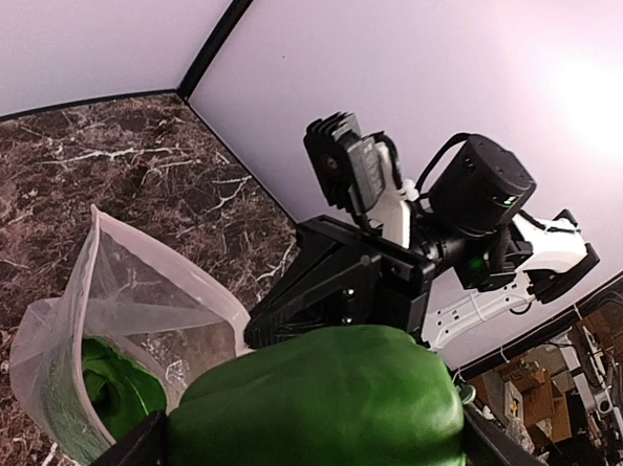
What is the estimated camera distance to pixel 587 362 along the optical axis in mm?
604

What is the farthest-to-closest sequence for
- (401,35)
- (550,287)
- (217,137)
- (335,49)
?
(217,137), (335,49), (401,35), (550,287)

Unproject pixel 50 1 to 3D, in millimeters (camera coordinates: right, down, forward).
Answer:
(-393, -357, 367)

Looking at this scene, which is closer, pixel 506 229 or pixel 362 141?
pixel 362 141

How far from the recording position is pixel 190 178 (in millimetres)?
656

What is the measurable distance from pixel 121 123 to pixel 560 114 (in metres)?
0.847

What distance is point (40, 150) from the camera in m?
0.456

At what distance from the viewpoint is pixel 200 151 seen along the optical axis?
0.723 meters

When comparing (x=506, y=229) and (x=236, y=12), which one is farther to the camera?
(x=236, y=12)

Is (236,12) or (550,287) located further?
(236,12)

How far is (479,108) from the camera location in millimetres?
614

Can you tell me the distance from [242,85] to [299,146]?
0.211 m

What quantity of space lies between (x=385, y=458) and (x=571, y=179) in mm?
723

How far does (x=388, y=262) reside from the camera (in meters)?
0.212

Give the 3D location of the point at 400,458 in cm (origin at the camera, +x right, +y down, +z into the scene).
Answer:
(2.0, 5.1, 6.9)

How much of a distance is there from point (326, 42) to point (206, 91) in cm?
35.1

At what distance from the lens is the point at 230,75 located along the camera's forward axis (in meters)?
0.817

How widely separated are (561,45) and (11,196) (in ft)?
3.108

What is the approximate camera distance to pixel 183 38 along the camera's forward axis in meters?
0.695

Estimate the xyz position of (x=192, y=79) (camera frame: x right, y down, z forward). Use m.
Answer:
(-0.302, -0.395, 0.828)

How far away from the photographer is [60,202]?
1.438 feet

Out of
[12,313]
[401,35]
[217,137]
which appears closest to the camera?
[12,313]

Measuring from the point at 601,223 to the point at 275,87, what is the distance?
2.523 feet
